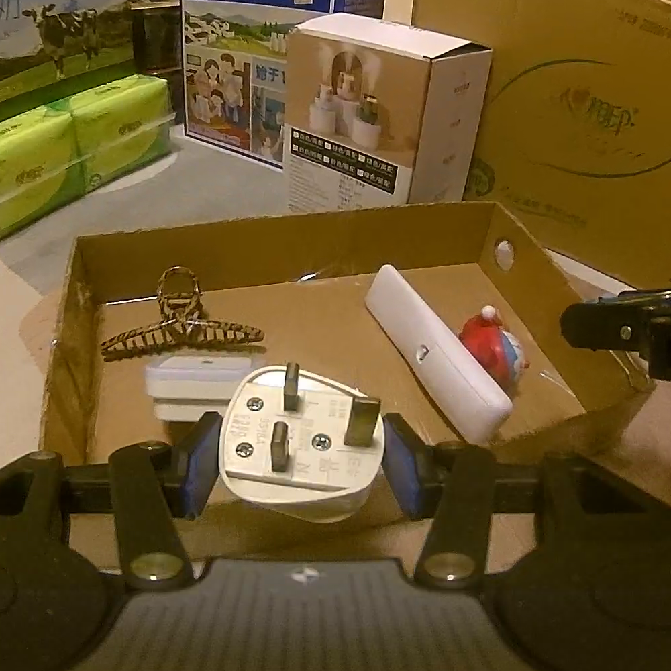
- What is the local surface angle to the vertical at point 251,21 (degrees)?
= 0
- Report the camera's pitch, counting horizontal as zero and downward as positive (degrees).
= 44
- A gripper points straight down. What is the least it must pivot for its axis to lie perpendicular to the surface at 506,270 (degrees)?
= 87
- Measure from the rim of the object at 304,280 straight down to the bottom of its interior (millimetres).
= 61
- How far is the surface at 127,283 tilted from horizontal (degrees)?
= 89
